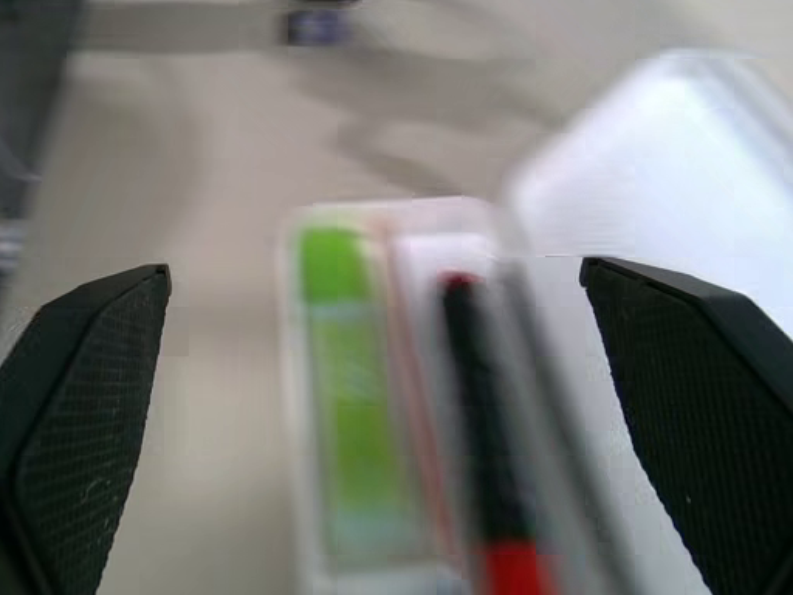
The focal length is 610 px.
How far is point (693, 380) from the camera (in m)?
0.072
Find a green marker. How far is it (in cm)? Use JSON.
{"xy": [374, 526], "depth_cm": 18.6}
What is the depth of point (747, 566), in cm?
6.3
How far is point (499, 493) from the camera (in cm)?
17.7
